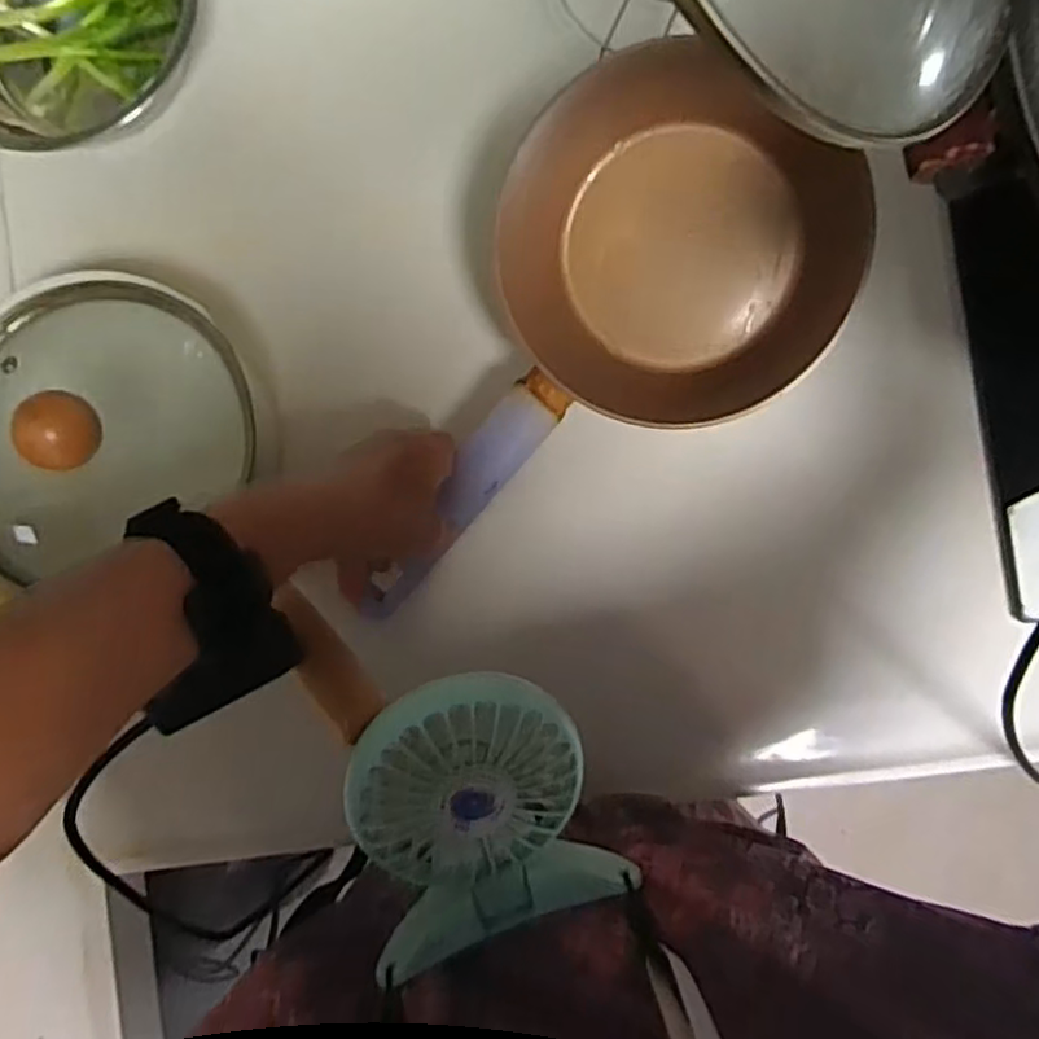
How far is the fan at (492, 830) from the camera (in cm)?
29.8
